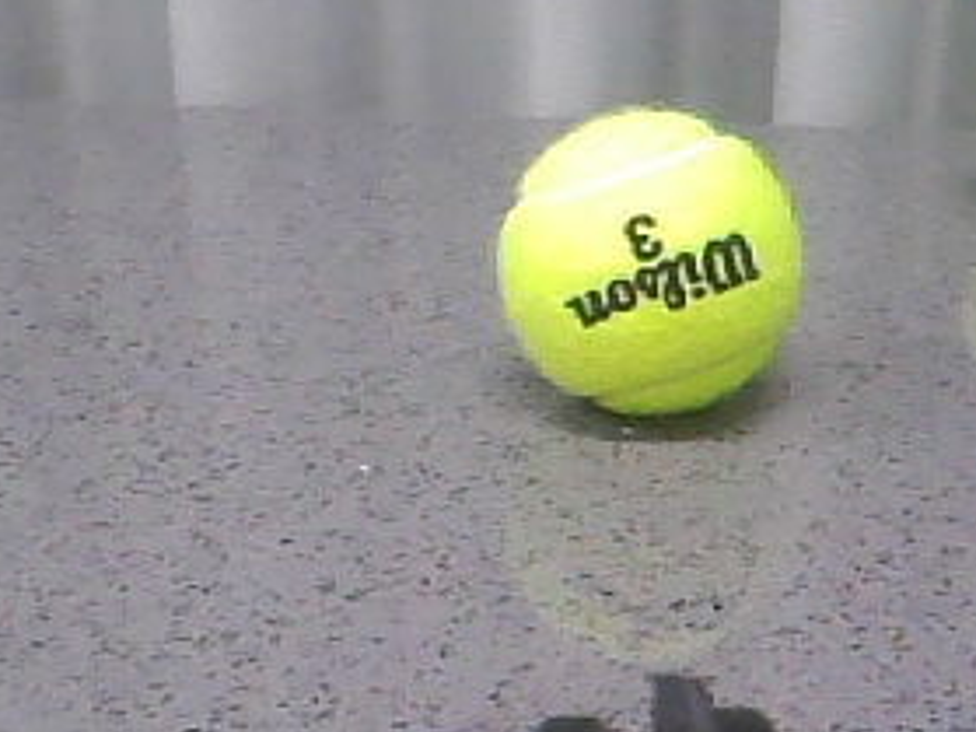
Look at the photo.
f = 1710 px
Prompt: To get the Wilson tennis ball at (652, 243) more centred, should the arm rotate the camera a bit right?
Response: Yes.

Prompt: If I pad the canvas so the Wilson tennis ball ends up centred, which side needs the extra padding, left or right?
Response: Right.

